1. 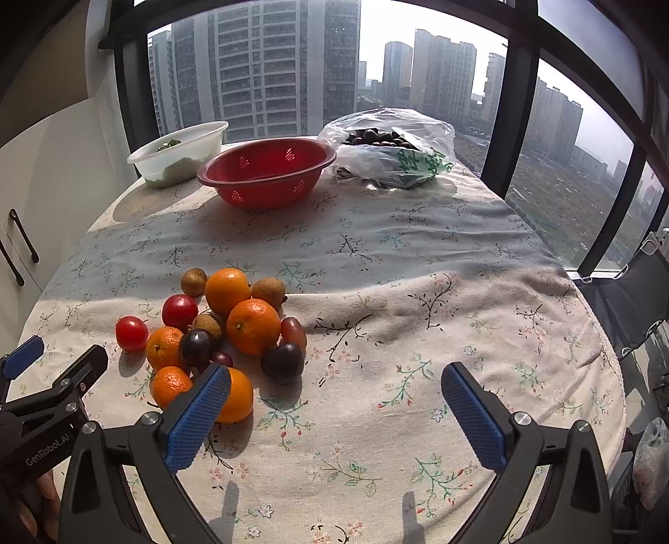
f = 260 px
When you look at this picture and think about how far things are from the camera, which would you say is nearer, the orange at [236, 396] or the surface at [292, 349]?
The orange at [236, 396]
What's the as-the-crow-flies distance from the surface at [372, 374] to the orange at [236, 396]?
Approximately 9.3 centimeters
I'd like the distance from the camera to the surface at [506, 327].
Approximately 19.9 centimeters
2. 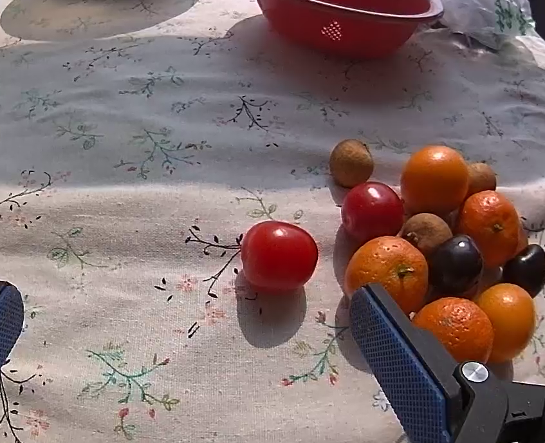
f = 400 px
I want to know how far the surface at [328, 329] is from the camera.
Approximately 16.8 centimeters
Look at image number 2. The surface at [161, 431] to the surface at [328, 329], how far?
Approximately 8.0 centimeters
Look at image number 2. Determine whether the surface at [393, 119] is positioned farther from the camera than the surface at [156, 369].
Yes
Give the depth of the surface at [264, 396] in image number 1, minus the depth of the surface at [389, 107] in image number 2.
-11.9 centimeters
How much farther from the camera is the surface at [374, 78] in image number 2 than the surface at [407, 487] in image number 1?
18.4 centimeters
